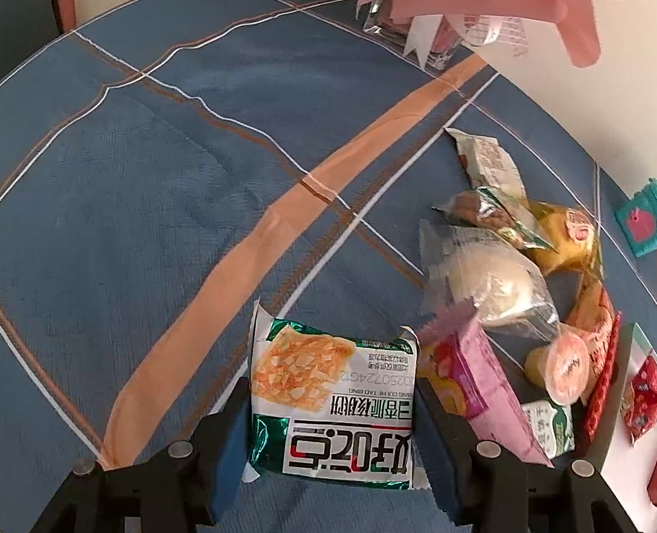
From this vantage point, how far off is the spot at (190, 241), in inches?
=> ~6.9 in
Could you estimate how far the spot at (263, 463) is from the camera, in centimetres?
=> ~9.1 cm
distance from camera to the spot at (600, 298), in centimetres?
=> ~20.1 cm
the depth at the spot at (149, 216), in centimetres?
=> ~17.6 cm
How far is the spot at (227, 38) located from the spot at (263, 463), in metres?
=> ~0.347 m
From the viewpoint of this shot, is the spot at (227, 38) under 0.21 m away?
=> no
